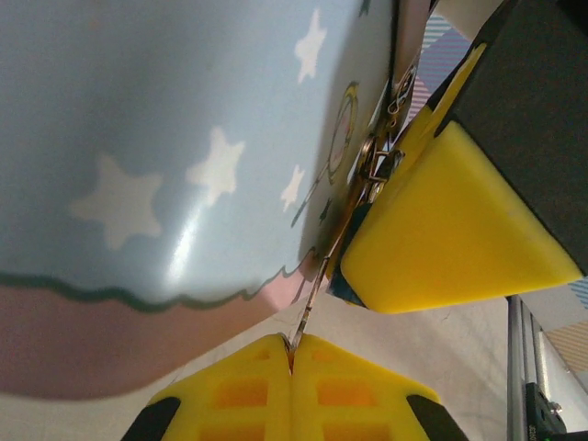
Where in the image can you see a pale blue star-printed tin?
[184,138]

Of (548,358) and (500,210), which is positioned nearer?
(500,210)

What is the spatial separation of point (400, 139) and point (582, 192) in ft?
0.193

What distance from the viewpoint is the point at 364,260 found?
7.7cm

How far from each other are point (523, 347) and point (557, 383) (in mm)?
89

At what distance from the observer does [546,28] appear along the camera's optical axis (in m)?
0.067

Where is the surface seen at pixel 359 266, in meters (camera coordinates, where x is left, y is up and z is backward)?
(-0.015, -0.010, -0.078)

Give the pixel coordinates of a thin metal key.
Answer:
[307,308]

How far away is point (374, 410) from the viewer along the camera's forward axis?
60mm

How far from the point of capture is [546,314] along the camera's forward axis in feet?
2.064

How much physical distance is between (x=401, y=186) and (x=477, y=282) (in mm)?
23

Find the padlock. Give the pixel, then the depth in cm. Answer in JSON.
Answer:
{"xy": [338, 286], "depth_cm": 8.7}

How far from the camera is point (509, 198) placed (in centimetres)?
6.3

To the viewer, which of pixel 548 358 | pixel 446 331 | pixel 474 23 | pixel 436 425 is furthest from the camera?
pixel 548 358

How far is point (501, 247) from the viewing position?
64 millimetres

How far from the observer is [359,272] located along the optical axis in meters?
0.078

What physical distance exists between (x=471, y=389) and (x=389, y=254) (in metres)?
0.365

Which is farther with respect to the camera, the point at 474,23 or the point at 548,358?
the point at 548,358

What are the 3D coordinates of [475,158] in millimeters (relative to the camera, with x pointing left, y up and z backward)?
(-34, 11, -65)

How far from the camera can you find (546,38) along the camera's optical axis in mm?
67
